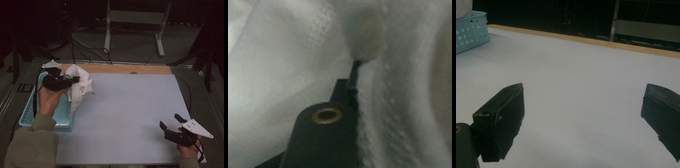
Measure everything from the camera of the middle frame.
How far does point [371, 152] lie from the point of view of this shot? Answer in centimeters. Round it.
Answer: Point [371, 152] sits about 8cm away.
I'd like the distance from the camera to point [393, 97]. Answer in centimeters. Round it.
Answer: That's 7cm.
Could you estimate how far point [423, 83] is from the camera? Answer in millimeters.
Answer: The depth is 68mm.
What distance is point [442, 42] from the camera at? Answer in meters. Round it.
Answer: 0.06m or so.
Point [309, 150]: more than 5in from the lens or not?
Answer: no
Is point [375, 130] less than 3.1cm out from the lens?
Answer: no
